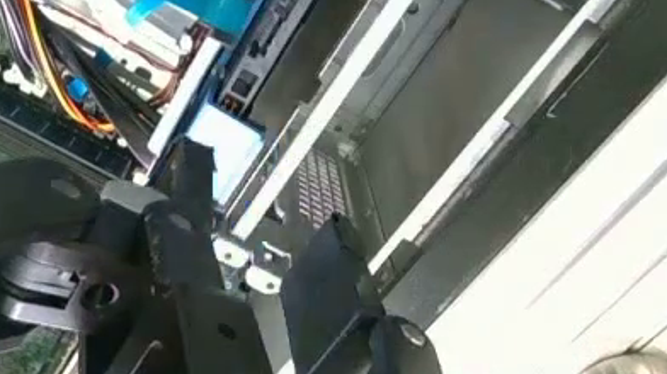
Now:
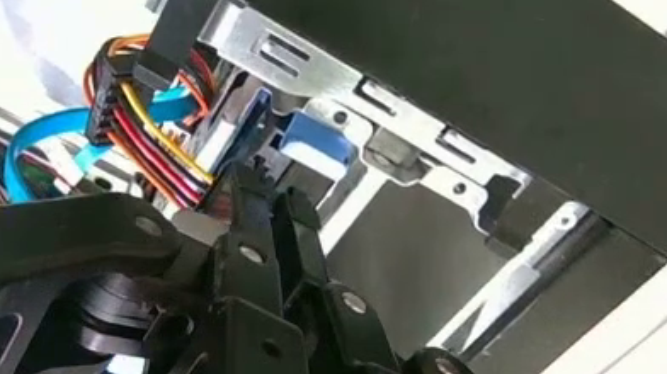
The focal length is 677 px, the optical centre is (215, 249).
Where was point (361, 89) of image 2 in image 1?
out of view
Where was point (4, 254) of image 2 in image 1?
on the gripper
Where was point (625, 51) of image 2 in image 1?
out of view
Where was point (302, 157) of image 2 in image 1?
out of view
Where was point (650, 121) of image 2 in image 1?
out of view
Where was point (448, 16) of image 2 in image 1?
out of view
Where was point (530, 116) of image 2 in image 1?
out of view
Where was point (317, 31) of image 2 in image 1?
out of view
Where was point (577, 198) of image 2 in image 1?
out of view
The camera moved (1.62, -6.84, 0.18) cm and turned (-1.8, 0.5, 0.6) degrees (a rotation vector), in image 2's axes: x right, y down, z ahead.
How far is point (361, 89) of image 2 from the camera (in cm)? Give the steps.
In image 1: out of view, so can't triangulate
Depth ~ 14.6 cm
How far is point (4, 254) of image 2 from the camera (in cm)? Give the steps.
In image 1: it moves with the camera, so can't triangulate
Depth ~ 9.2 cm
